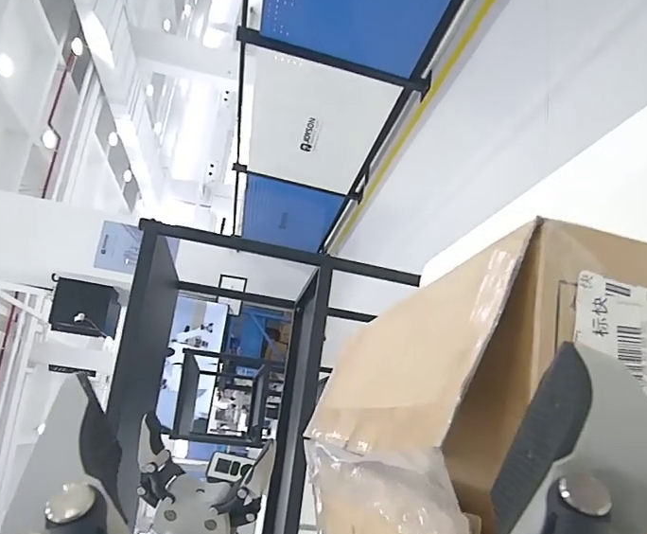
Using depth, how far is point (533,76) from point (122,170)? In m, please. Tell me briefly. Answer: ~5.18 m
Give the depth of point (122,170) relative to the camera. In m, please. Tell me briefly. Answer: About 5.79 m.
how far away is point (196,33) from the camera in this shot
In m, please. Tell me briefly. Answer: 5.70 m.
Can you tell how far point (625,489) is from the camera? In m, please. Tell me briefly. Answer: Somewhere near 0.06 m.
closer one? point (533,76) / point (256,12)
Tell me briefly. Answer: It looks like point (533,76) is nearer.
